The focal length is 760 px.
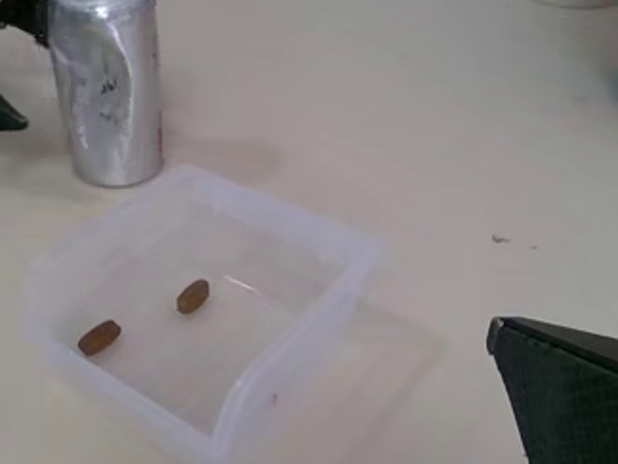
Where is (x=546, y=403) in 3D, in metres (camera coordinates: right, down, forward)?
(0.028, 0.021, 0.095)

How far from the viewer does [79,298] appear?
0.33 metres

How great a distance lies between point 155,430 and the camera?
276 mm

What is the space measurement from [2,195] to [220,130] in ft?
0.43

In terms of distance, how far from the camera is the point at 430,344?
323mm

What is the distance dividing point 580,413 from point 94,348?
0.24 metres

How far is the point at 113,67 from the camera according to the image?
35.5 centimetres

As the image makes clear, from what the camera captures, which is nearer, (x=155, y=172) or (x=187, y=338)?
(x=187, y=338)

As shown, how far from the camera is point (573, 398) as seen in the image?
3.53 inches

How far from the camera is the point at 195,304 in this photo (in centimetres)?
32.2

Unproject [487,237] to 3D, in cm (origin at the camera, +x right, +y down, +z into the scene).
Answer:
(8.4, 0.3, 38.4)

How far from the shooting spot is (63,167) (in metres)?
0.41

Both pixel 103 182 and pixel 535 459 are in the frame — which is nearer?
pixel 535 459

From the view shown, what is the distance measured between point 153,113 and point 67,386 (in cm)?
15.5

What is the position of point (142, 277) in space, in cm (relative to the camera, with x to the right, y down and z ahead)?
(-7.7, 2.1, 34.3)

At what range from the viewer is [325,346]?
31.6 centimetres

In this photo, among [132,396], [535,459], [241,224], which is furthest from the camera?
[241,224]

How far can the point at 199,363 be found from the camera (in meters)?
0.30

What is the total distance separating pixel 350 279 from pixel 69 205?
159 mm

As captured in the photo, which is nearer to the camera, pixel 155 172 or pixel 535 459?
pixel 535 459

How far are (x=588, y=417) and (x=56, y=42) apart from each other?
32.8cm

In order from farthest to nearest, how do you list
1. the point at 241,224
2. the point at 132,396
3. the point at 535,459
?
the point at 241,224 > the point at 132,396 > the point at 535,459
